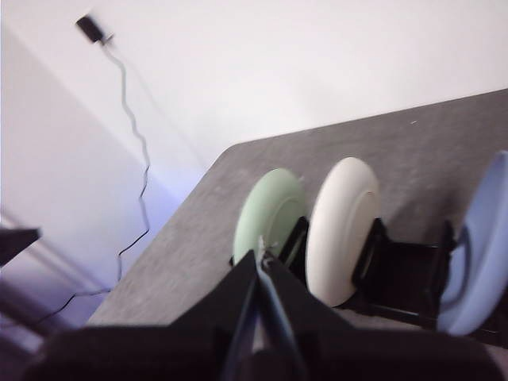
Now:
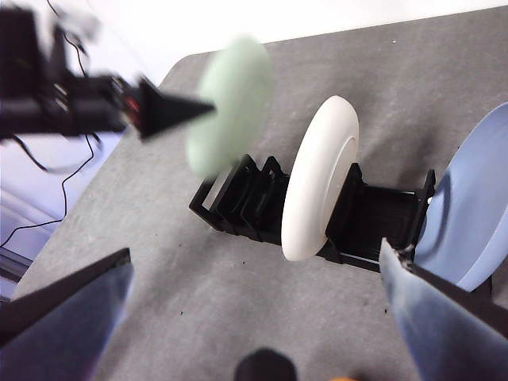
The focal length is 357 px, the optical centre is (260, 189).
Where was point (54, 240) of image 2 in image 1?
[107, 303]
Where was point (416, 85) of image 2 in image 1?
[435, 156]
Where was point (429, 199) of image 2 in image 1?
[452, 251]
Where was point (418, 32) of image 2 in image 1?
[435, 113]
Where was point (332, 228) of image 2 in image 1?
[359, 278]
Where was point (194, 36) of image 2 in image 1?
[241, 127]
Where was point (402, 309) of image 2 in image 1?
moved
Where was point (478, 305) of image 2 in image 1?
on the gripper
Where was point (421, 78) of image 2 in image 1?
[439, 150]
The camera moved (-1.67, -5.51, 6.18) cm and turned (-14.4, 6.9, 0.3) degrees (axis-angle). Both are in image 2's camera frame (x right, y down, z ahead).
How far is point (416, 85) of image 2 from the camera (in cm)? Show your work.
In image 1: (435, 156)
Lens distortion: small
Corrected for the turn = (435, 156) rotated by (14.4, -6.9, -0.3) degrees = (392, 65)
Disparity in x = 392 - 416 = -24 px
Pixels from centre = 392 - 260 = 132 px
Depth = (focal length × move right - pixels from centre × move ahead) / disparity = (357 × (-1.67) - 132 × 6.18) / (-24) = (-596.19 - 815.76) / (-24) = -1411.95 / (-24) = 58.8 cm
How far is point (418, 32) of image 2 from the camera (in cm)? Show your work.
In image 1: (435, 113)
Lens distortion: small
Corrected for the turn = (435, 113) rotated by (14.4, -6.9, -0.3) degrees = (396, 18)
Disparity in x = 396 - 418 = -22 px
Pixels from centre = 396 - 260 = 136 px
Depth = (focal length × move right - pixels from centre × move ahead) / disparity = (357 × (-1.67) - 136 × 6.18) / (-22) = (-596.19 - 840.48) / (-22) = -1436.67 / (-22) = 65.3 cm
